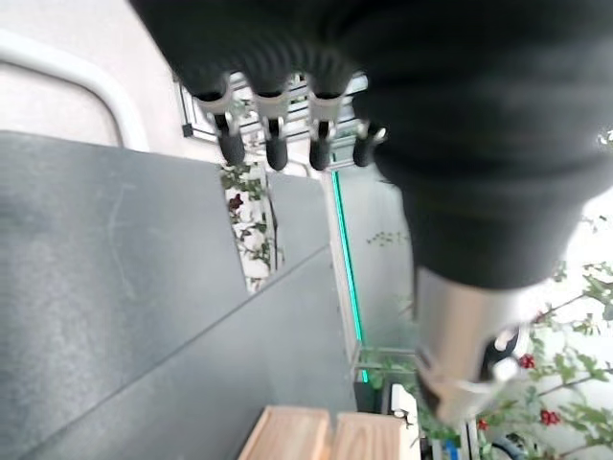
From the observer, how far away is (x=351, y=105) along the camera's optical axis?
0.254 ft

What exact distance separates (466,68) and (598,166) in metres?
0.03

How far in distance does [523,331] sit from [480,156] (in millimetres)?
47

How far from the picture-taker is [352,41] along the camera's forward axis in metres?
0.06

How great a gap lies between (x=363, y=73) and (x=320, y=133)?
0.285ft

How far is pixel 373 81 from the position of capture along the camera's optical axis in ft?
0.21

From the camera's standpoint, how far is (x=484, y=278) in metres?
0.07

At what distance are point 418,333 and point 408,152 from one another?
5.5cm

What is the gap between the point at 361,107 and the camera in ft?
0.23

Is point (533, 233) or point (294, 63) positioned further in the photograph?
point (294, 63)

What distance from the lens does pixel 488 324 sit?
0.241ft

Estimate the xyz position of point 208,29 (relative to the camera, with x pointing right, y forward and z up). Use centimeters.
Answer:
(-2.5, 7.2, 5.2)

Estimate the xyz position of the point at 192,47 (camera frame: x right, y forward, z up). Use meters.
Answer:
(-0.031, 0.078, 0.051)

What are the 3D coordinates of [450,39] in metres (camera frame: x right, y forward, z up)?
(0.021, 0.047, 0.032)

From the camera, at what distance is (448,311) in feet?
0.25

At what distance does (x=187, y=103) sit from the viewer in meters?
0.88

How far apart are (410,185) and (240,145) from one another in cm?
11.2

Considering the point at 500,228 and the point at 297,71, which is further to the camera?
the point at 297,71

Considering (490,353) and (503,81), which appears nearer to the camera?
(503,81)

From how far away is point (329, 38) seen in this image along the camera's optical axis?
0.214 ft
